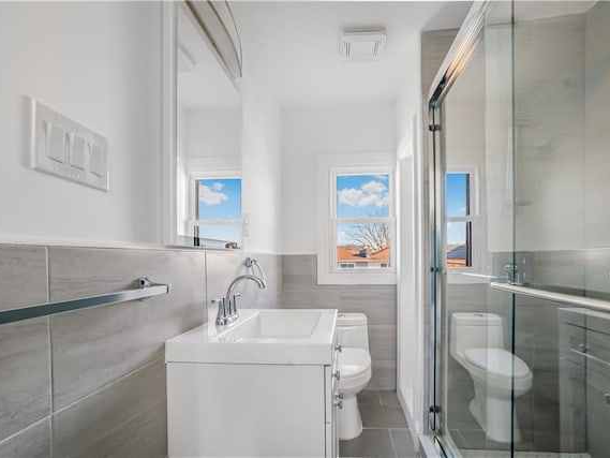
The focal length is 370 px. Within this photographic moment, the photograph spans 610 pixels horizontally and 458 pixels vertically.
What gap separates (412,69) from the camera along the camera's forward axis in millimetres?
2441

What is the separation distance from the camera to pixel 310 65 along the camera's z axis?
8.19 feet

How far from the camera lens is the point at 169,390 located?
1.15 meters

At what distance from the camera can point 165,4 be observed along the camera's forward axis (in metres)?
1.18

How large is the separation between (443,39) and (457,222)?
1.11m

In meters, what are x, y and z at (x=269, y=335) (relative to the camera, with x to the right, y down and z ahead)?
(-0.18, 0.54, 1.86)

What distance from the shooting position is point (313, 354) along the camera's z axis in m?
1.14

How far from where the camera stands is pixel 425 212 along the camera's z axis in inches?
87.7

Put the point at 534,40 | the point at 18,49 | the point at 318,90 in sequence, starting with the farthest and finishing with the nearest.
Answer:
1. the point at 318,90
2. the point at 534,40
3. the point at 18,49

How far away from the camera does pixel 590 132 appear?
5.48ft

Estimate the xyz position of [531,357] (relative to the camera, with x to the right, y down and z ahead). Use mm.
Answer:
(980, 558, 1598)

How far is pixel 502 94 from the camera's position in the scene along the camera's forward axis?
5.17ft

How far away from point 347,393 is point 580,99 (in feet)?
6.42

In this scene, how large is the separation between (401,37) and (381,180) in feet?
4.29

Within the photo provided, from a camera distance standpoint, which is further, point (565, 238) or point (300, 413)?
point (565, 238)

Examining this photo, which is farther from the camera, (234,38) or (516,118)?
(234,38)

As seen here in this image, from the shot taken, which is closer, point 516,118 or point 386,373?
point 516,118

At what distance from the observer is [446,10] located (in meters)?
1.95

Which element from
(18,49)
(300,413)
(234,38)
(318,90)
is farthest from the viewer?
(318,90)

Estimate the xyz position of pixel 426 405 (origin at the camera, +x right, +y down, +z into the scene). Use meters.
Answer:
(0.72, 1.06, 2.20)

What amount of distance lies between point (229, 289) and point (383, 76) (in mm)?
1976

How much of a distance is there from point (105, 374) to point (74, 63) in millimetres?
705

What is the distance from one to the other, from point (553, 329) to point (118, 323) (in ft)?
5.71
